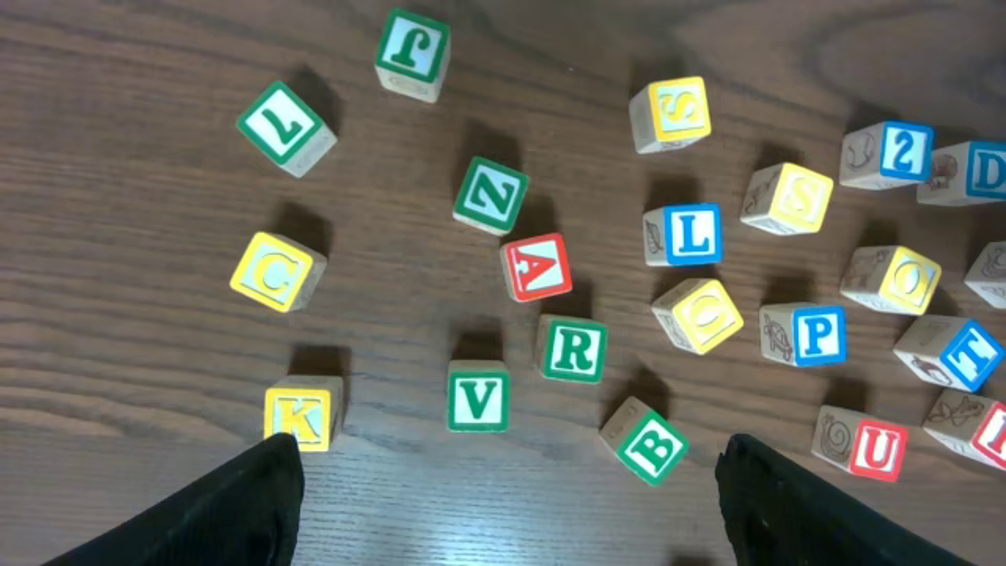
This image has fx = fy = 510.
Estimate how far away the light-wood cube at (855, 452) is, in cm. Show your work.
True size ≈ 3.2 cm
Edges: (849, 472), (868, 416)
Size in the image = sqrt((868 - 849)^2 + (472 - 416)^2) = 59 px
Distance = focal length * true size / size in the image = 510 * 3.2 / 59 = 27.7 cm
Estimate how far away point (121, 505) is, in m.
0.263
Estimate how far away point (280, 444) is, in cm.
8.6
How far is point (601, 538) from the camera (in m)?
0.291
